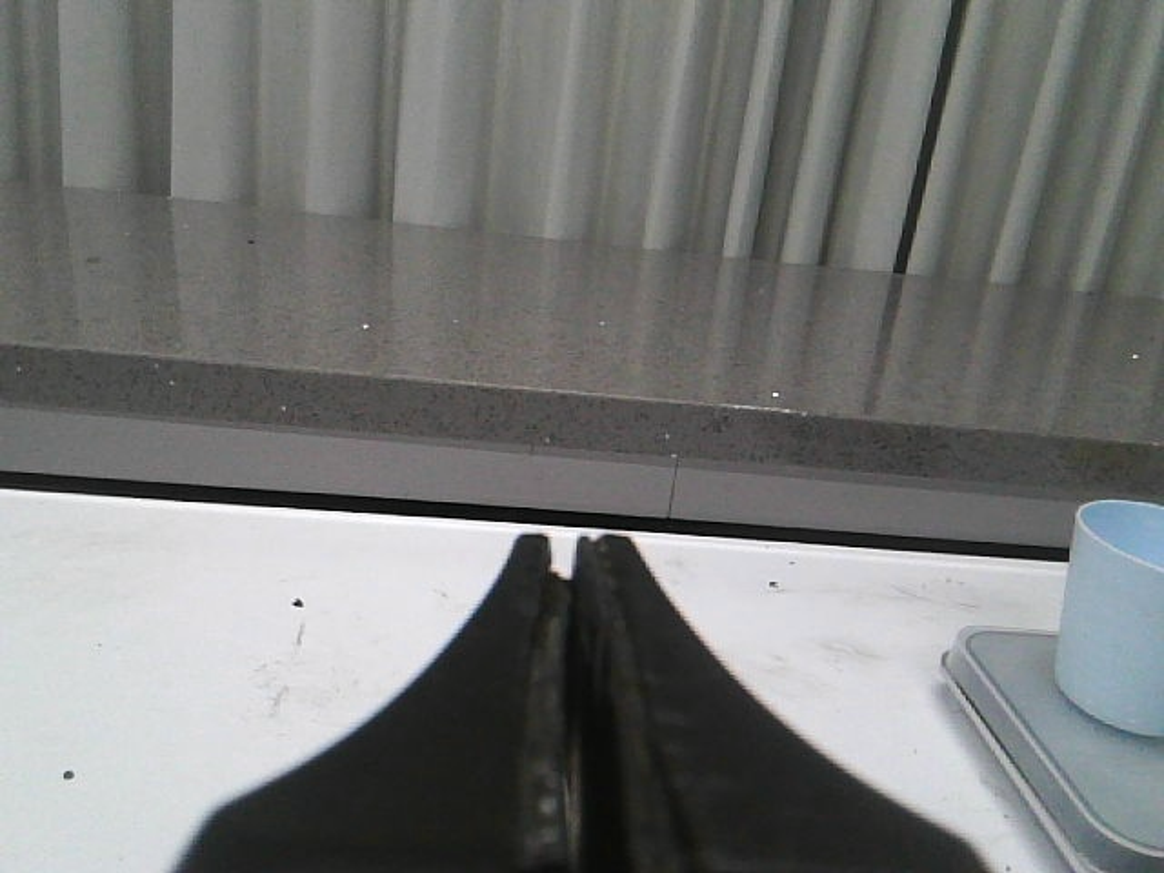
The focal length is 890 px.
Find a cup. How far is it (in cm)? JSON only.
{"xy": [1110, 655], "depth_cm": 38.0}
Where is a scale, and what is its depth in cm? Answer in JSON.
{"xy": [1088, 777], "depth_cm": 36.2}
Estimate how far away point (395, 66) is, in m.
1.104
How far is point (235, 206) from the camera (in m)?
1.108
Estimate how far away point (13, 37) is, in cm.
104.7
